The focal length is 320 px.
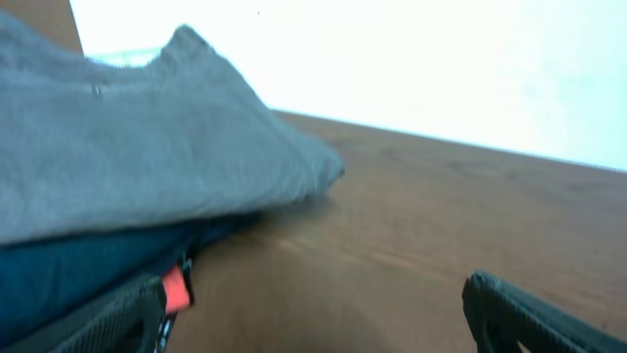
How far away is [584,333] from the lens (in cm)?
6.2

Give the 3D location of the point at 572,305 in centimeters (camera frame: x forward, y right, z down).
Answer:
(31.1, 25.4, 12.7)

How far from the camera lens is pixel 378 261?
0.327 metres

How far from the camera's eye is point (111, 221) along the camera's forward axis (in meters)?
0.170

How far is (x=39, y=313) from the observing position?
0.493 feet

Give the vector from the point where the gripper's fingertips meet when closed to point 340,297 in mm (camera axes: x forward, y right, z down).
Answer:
(190, 23, 74)

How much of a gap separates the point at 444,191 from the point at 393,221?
0.117m

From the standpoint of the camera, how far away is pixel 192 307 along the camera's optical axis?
0.850 ft

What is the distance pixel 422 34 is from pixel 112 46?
0.576 meters

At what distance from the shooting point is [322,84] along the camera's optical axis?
580 millimetres

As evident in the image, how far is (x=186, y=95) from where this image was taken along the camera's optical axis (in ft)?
0.932

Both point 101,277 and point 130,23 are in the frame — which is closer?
point 101,277

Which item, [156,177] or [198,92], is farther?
[198,92]

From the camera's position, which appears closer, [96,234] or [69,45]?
[96,234]

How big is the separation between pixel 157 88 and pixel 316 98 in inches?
13.83

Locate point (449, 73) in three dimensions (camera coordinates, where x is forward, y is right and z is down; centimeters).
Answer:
(53.6, 22.6, -17.6)

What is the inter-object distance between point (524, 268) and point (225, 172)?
0.334 metres

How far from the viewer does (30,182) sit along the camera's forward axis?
14.9 centimetres

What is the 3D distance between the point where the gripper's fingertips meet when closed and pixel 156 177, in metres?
0.136

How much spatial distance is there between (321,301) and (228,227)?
0.114m

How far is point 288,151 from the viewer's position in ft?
0.911

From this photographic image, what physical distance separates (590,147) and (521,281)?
40.3cm

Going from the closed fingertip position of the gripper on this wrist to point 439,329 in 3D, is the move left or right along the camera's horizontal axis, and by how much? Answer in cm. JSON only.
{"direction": "right", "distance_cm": 10.7}

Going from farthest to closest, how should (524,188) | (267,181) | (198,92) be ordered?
(524,188) > (198,92) > (267,181)

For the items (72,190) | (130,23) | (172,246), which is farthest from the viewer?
(130,23)

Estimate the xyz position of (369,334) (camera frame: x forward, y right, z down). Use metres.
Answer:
(0.260, 0.044, 0.129)

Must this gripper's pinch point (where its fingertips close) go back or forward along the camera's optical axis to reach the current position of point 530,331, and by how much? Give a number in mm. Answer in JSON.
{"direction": "back", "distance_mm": 28}
